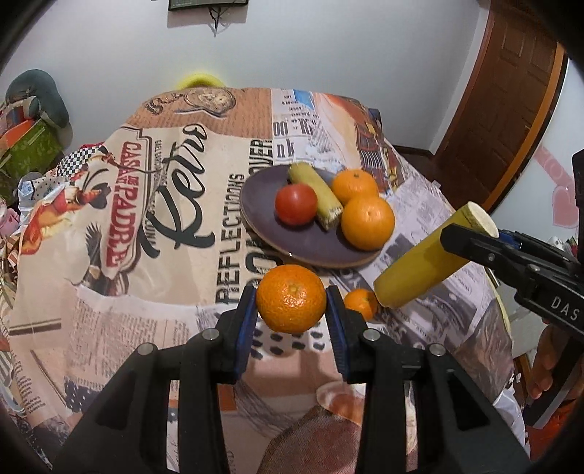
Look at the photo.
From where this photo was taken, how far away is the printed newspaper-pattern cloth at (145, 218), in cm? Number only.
22.3

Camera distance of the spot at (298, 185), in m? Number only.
0.249

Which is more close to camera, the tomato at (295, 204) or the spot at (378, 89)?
tomato at (295, 204)

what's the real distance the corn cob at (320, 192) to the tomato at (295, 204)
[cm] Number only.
5.0

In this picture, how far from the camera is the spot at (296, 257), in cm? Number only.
21.6

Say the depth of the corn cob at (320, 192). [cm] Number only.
27.4

